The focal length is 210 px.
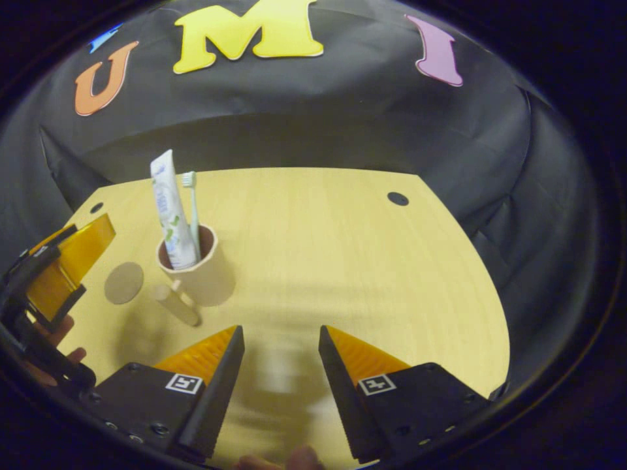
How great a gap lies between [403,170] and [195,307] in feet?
2.06

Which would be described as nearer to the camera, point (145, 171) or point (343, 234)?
point (343, 234)

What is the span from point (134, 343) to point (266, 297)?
0.732ft

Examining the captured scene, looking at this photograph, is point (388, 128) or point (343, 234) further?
point (388, 128)

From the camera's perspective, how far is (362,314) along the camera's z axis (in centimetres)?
26.9

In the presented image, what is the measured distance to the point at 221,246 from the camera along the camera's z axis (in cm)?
34.2

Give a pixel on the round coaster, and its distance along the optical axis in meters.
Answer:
(123, 282), 0.247 meters

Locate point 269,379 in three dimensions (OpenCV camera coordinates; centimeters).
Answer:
(-4.4, 19.4, 18.9)

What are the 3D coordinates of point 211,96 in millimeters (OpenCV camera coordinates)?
(-222, -379, 352)

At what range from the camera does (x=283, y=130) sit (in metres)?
0.45

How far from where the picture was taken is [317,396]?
0.579ft

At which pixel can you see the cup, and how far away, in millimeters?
[193,267], 190 millimeters

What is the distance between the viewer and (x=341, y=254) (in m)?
0.35

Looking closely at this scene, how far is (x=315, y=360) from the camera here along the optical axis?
216mm

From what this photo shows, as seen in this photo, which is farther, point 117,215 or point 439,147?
point 439,147

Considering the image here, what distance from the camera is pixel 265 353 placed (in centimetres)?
21.5

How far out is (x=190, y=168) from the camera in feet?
1.67

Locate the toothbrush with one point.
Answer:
(194, 228)

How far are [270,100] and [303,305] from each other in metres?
0.48

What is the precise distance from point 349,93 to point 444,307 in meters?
0.52
